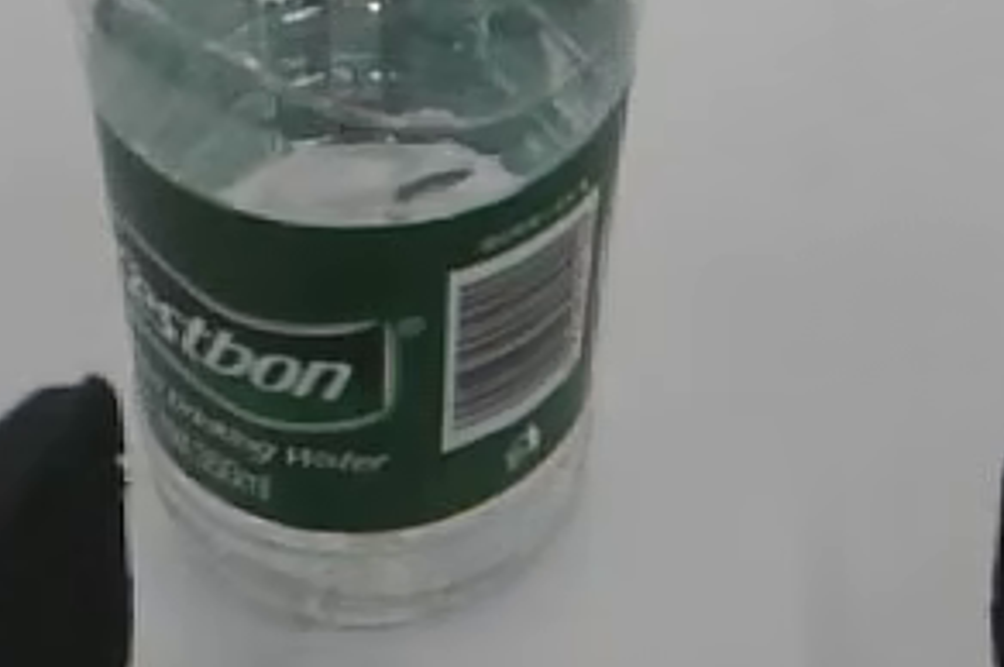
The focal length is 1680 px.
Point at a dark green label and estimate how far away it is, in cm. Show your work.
Pixel: (345, 376)
Edges: (134, 335), (594, 313)
Apparent size = √((594 − 134)² + (335 − 313)²) = 461 px
Real size ≈ 5.3 cm
Depth = focal length × real size / apparent size = 1680 × 5.3 / 461 = 19.3 cm
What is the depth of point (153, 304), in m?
0.187
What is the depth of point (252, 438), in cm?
19.2
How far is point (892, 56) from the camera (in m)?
0.310
